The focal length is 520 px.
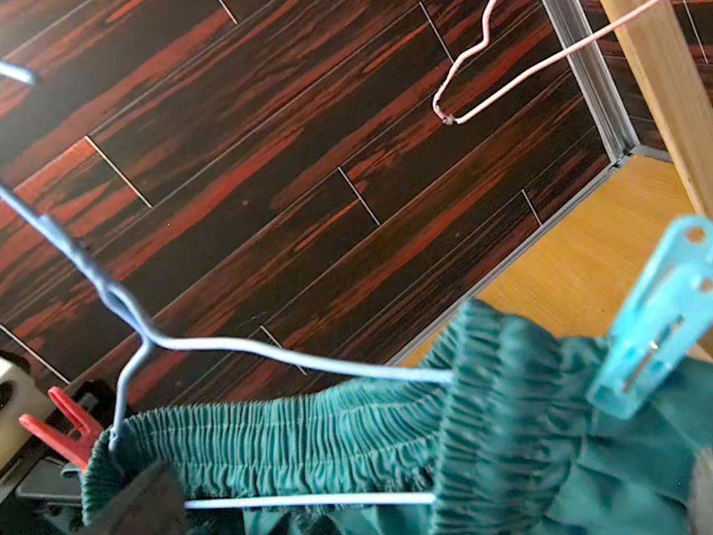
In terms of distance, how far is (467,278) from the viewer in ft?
2.920

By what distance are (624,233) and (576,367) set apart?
625mm

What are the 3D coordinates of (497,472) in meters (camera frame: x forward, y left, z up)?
(0.158, -0.043, -0.056)

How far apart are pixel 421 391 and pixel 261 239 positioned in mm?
610

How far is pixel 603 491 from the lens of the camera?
0.158 m

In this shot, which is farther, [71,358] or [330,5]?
[71,358]

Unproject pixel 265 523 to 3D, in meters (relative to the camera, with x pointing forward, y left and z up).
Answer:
(0.275, 0.041, -0.112)

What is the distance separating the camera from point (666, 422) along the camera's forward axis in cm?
14.2

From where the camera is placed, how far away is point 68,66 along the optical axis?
2.149ft

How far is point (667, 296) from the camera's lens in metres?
0.123

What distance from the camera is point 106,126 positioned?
0.689 meters

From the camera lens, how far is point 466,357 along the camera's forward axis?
0.153 m

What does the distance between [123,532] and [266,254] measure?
0.709 m

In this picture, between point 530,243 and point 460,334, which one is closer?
point 460,334

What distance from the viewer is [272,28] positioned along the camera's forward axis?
68.2 cm

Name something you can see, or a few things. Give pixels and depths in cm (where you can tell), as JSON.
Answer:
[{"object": "blue pin", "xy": [655, 324], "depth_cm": 12.8}, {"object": "thin light-blue wire hanger", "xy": [90, 269]}]

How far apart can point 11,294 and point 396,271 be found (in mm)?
519

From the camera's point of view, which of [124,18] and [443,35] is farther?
[443,35]
